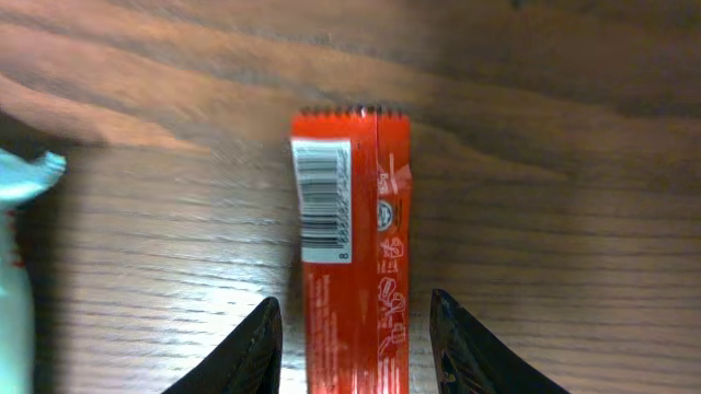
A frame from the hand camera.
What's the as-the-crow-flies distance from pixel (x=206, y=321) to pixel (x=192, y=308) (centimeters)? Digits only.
0.6
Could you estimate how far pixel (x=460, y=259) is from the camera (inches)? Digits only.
4.1
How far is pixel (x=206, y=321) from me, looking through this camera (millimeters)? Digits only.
106
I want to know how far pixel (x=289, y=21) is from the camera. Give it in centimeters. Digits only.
10.2
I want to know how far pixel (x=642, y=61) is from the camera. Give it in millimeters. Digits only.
102
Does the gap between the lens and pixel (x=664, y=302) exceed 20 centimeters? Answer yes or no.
No
